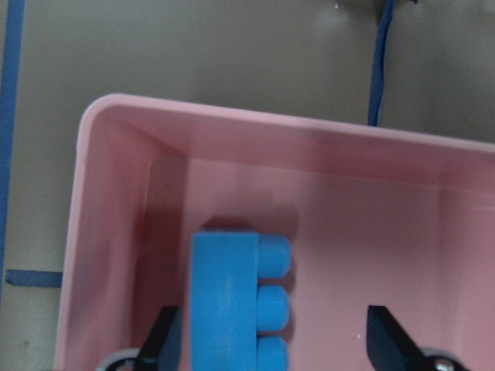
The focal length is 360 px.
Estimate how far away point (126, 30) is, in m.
0.240
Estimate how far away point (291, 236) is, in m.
0.247
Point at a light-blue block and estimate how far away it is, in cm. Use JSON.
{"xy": [233, 308], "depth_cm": 20.8}
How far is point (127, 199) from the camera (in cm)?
19.6
